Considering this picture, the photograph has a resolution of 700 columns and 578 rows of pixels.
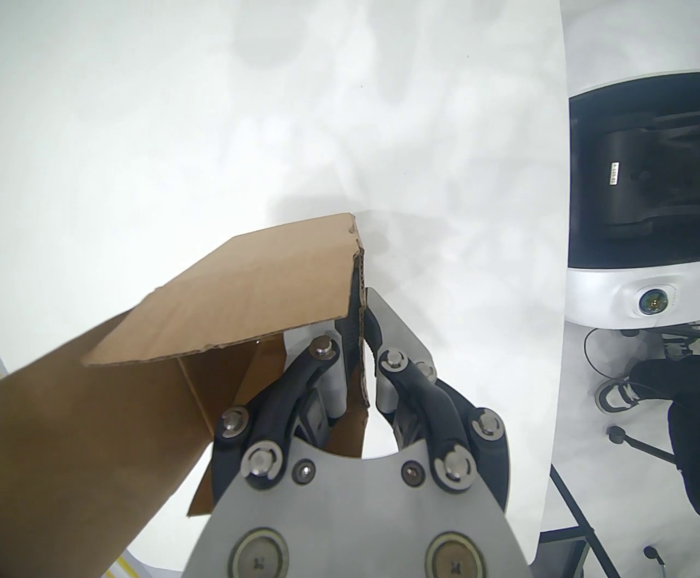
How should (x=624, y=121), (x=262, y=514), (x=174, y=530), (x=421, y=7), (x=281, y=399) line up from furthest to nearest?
(x=624, y=121), (x=174, y=530), (x=421, y=7), (x=281, y=399), (x=262, y=514)

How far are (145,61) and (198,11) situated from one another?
0.052m

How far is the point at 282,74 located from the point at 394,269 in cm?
15.5

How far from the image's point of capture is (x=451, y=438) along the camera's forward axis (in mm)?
64

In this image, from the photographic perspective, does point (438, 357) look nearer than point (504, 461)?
No

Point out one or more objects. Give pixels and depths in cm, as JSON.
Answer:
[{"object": "brown carton", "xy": [246, 284], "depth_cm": 9.2}]

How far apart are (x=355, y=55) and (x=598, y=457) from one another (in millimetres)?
1466

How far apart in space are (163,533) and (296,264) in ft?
1.533

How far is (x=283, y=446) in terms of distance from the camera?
0.064m

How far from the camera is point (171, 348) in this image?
6.9 cm

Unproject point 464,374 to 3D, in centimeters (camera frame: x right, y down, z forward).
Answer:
(9.2, 7.3, 22.2)

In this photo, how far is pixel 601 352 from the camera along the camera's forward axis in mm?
803

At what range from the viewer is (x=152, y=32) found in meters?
0.166

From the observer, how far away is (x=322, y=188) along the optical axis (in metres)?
0.189

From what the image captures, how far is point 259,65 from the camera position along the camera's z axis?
0.169 m

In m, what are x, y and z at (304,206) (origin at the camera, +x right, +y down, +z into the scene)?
(-0.038, -0.062, 0.193)

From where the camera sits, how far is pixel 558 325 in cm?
20.3

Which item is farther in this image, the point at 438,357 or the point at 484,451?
the point at 438,357
